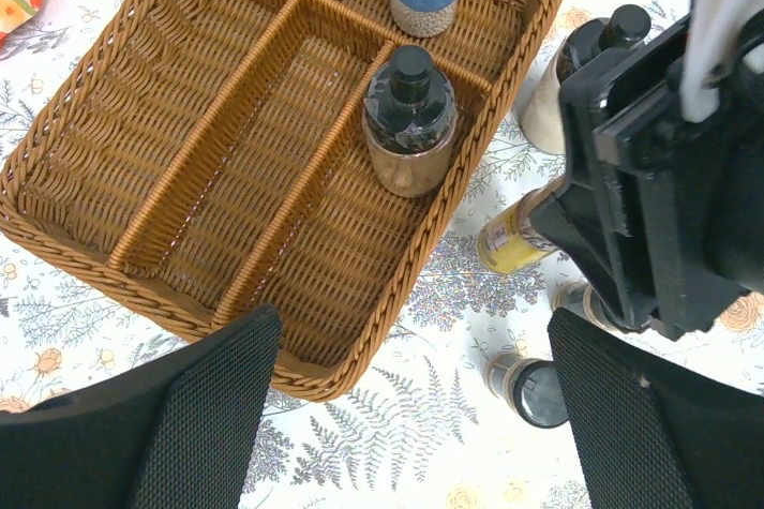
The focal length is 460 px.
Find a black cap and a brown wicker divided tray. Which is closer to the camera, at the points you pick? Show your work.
Black cap: pixel (408, 107), depth ≈ 27.9 cm
Brown wicker divided tray: pixel (84, 225), depth ≈ 37.2 cm
Depths: 27.9 < 37.2
Closer: black cap
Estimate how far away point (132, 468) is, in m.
0.072
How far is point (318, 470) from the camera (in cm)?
36.4
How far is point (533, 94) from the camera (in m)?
0.382
